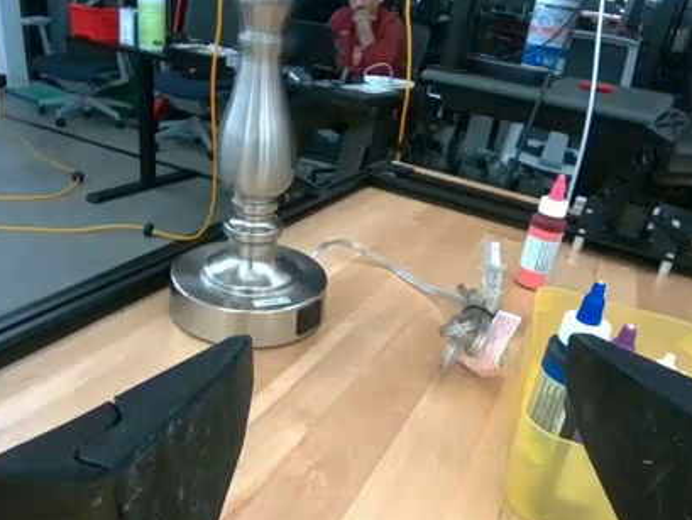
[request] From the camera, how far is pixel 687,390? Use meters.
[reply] 0.077
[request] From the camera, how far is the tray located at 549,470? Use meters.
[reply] 0.263
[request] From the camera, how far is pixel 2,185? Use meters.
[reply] 2.428
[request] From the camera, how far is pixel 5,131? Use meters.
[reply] 3.158
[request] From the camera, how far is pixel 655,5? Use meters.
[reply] 1.865
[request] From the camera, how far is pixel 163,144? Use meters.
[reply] 3.243
